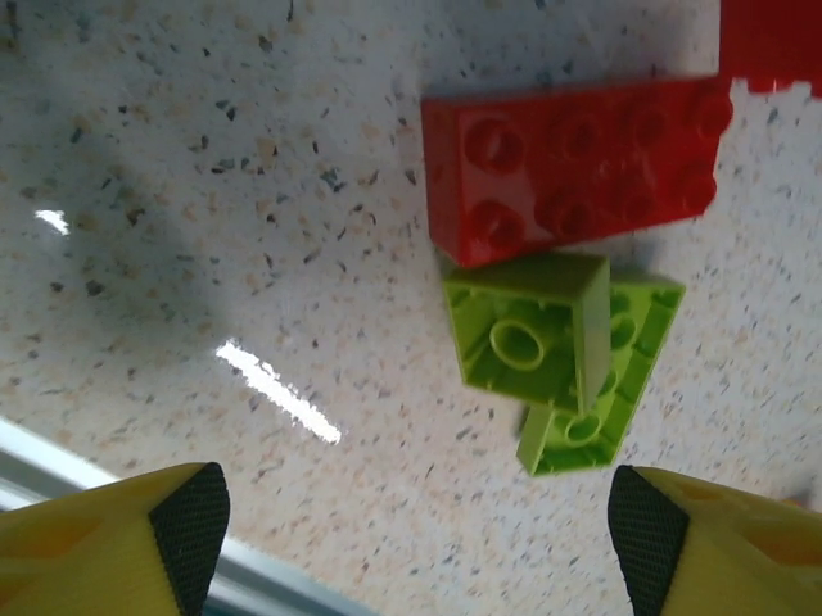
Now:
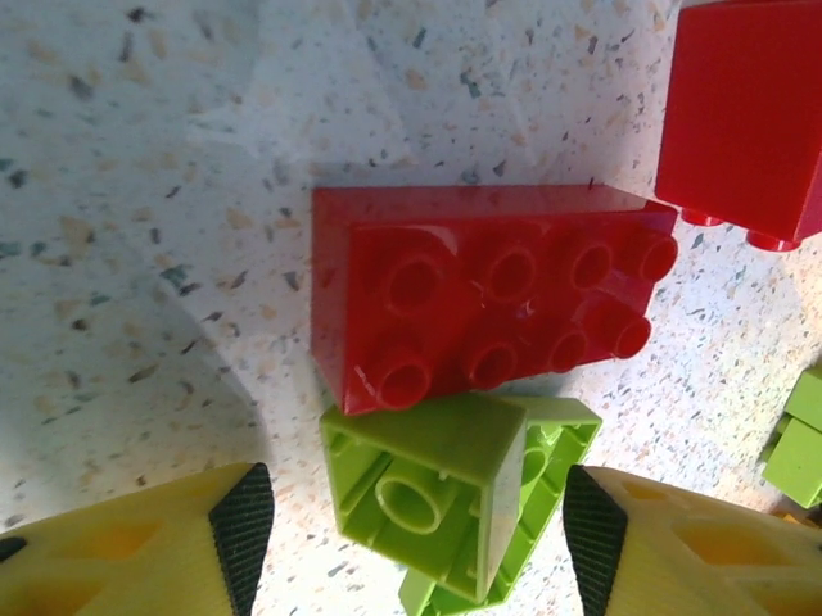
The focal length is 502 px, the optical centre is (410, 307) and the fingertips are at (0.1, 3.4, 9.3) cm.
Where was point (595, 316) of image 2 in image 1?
[662, 178]
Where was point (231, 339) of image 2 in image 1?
[371, 226]
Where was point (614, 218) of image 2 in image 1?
[670, 87]
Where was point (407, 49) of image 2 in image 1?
out of view
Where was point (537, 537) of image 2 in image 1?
[635, 402]
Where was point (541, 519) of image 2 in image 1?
[637, 385]
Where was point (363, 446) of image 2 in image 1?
[477, 297]
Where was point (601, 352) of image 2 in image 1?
[671, 211]
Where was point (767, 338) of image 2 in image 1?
out of view
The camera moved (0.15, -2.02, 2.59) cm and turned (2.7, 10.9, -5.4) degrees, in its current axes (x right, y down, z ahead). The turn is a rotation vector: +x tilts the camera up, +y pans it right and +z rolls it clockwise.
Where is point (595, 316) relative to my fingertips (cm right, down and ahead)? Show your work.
In image 1: (662, 178)
Lens distortion: small
Without the rotation = (662, 178) rotated by (-2.7, -10.9, 5.4) degrees = (559, 229)
Disparity in y = 229 - 316 = -87 px
Pixels from centre = 229 - 307 = -78 px
Depth = (focal length × move down - pixels from centre × move ahead) / disparity = (502 × (-2.02) - (-78) × 2.59) / (-87) = (-1014.04 - (-202.02)) / (-87) = -812.02 / (-87) = 9.3 cm
Right of the camera = (x - centre x) × depth / focal length = (595 - 410) × 9.3 / 502 = 3.4 cm
Down from the camera = (y - centre y) × depth / focal length = (316 - 307) × 9.3 / 502 = 0.2 cm
From the fingertips = (right, down, depth) - fingertips = (3.4, 0.2, 9.3) - (0.1, 3.4, 9.3) = (3.3, -3.2, 0.0) cm
If I closed now, would that point be between the fingertips? no
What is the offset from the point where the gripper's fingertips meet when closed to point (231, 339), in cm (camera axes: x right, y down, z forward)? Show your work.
In image 1: (371, 226)
Lens distortion: small
Without the rotation = (371, 226) rotated by (-2.7, -10.9, 5.4) degrees = (280, 240)
Disparity in y = 240 - 339 = -99 px
Pixels from centre = 240 - 307 = -67 px
Depth = (focal length × move down - pixels from centre × move ahead) / disparity = (502 × (-2.02) - (-67) × 2.59) / (-99) = (-1014.04 - (-173.53)) / (-99) = -840.51 / (-99) = 8.5 cm
Right of the camera = (x - centre x) × depth / focal length = (231 - 410) × 8.5 / 502 = -3.0 cm
Down from the camera = (y - centre y) × depth / focal length = (339 - 307) × 8.5 / 502 = 0.5 cm
From the fingertips = (right, down, depth) - fingertips = (-3.0, 0.5, 8.5) - (0.1, 3.4, 9.3) = (-3.1, -2.9, -0.8) cm
If I closed now, would that point be between the fingertips? no
